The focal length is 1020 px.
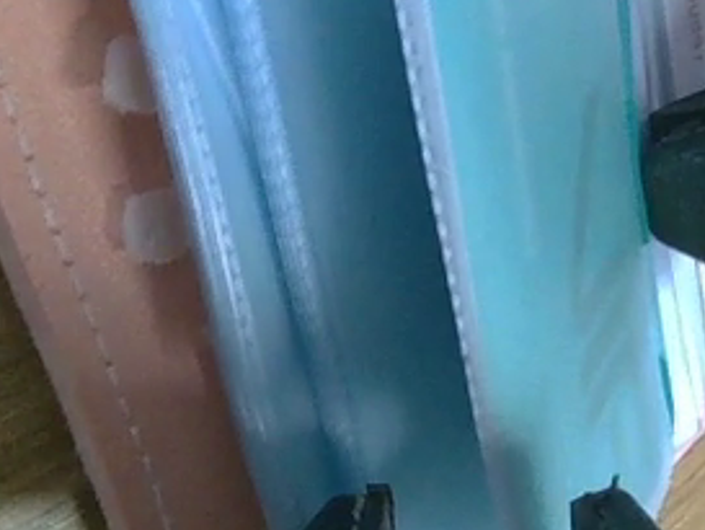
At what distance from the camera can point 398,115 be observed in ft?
0.305

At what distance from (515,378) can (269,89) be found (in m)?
0.037

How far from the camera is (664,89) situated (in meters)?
0.131

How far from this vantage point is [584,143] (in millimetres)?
109

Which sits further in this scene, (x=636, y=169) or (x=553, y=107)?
(x=636, y=169)

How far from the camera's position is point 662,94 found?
13.1cm

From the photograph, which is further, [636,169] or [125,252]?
[636,169]

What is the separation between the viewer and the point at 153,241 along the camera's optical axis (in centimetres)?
8.6

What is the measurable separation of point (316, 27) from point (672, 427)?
3.43 inches

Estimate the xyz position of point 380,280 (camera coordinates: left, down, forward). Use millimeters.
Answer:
(-3, 1, 95)

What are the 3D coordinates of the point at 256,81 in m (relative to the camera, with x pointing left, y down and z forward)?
(0.008, -0.015, 0.083)

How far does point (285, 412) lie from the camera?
0.092 m

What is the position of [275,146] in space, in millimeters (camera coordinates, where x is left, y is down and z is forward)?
(6, -10, 85)

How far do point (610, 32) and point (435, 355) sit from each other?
0.043 meters

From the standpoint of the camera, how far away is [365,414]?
0.097 m

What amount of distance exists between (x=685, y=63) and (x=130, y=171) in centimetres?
8.1

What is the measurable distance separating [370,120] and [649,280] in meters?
0.058

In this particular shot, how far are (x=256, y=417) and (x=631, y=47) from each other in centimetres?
6.5

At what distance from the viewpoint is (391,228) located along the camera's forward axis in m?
0.095

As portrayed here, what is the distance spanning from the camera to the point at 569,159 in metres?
0.106
